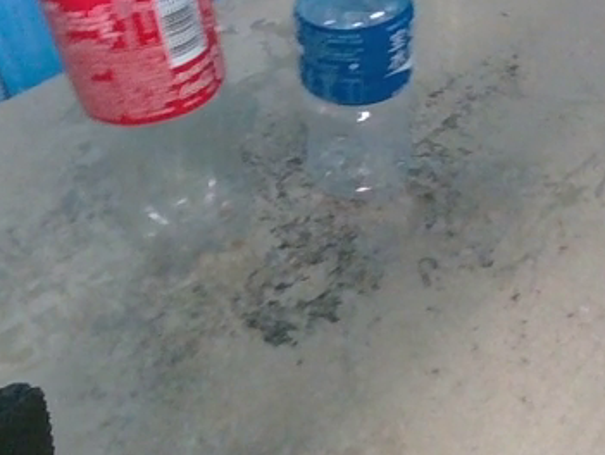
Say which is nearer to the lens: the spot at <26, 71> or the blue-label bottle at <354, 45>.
The blue-label bottle at <354, 45> is closer.

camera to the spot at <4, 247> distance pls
It's roughly 40.8 centimetres from the lens.

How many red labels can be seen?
One

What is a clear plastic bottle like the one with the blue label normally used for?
It is normally used for holding a drink such as water.

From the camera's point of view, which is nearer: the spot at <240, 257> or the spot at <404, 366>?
The spot at <404, 366> is nearer.

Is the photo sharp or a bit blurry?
A bit blurry

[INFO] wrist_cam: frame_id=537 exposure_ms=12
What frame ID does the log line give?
The log line gives a frame ID of 537.

